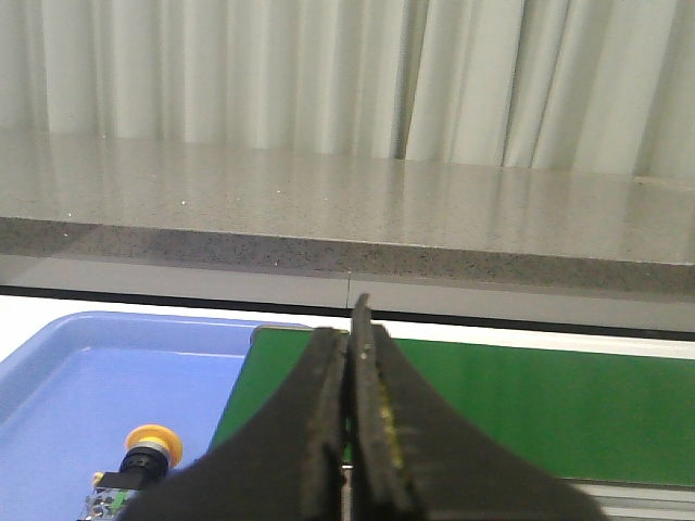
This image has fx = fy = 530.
Give me the depth of the blue tray at x=76, y=380. (Unit: mm) Tell me briefly.
Answer: About 459 mm from the camera.
Need depth of the green conveyor belt at x=521, y=403 from the camera. (Unit: mm) Tell me briefly.
Answer: 360 mm.
Where along the depth axis is the button at x=147, y=449, counting from the camera? (Unit: mm) Tell me briefly.
Answer: Somewhere near 350 mm.
What is the distance between the blue tray at x=76, y=380 and the green conveyor belt at x=521, y=403, measured point to point? (Unit: mm) Tell me briefly.
Answer: Best guess: 361 mm.
Distance between the button at x=147, y=449 and point x=62, y=485 please
(Unit: mm) Tell me briefly.
Answer: Looks like 63 mm.
Which one is less deep in the scene, point x=525, y=393 or point x=447, y=267? Answer in a sentence.
Answer: Point x=525, y=393 is nearer.
